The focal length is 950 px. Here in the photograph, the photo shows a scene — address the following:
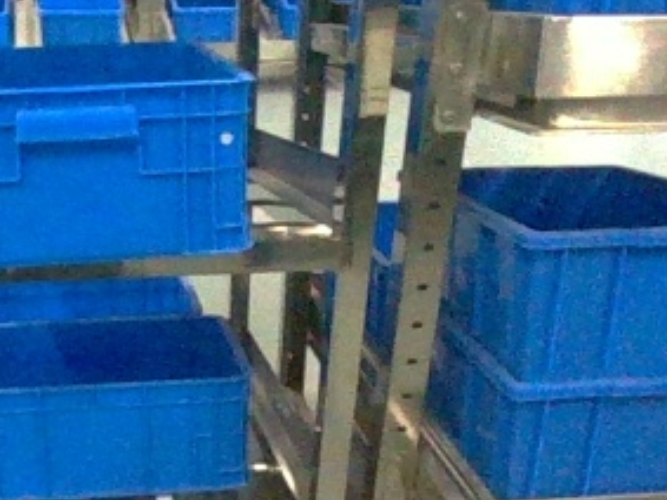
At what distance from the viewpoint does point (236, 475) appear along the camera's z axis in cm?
128.5

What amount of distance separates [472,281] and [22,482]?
642 mm

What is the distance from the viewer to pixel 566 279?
107.2cm

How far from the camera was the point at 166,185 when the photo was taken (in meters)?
0.881

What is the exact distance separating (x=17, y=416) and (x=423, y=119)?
62.1 centimetres

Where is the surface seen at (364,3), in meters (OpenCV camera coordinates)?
(0.024, -0.233, 0.960)

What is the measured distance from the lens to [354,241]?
104.1 centimetres

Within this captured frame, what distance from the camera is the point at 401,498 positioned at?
1.253 metres

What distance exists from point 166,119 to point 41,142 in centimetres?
11.4

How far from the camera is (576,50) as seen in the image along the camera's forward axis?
92.0 cm

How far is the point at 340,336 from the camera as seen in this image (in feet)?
3.559

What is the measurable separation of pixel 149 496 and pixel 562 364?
58.4cm

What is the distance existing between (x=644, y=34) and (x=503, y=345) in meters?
0.376

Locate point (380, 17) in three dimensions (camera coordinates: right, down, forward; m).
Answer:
(0.040, -0.221, 0.967)

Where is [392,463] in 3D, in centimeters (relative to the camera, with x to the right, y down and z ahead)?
(7.4, 27.6, 122.4)

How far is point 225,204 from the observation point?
90.4 centimetres

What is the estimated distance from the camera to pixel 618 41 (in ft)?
3.040
